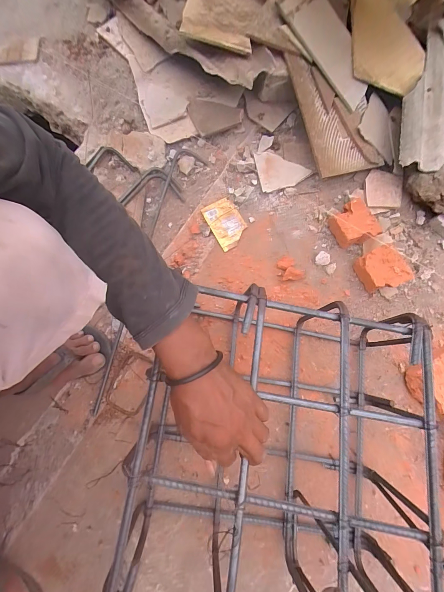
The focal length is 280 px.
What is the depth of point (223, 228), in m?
0.604
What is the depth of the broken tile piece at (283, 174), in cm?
62.9
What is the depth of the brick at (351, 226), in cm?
59.9
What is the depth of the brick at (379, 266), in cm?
57.9
